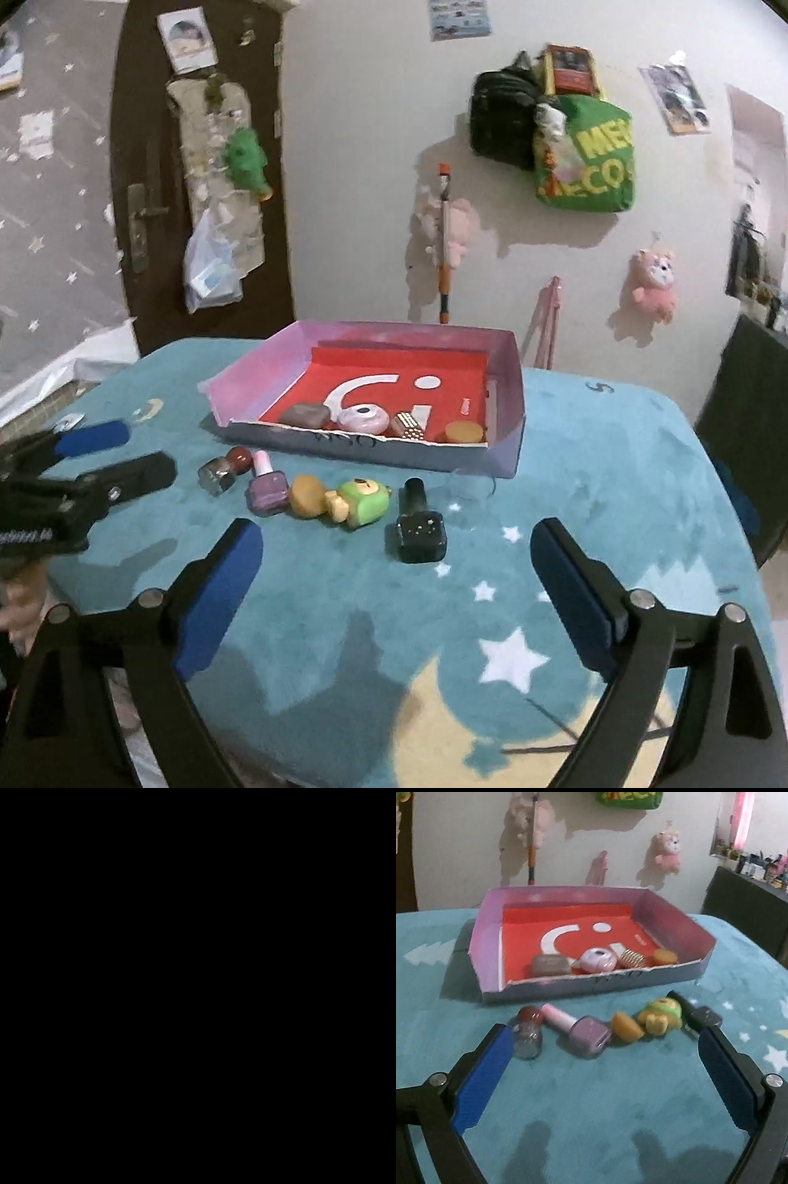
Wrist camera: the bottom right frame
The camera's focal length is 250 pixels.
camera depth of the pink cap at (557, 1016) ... 252 mm.
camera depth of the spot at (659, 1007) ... 250 mm.
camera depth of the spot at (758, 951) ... 468 mm.
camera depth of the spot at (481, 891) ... 1186 mm.
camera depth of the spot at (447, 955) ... 332 mm.
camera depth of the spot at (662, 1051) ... 246 mm.
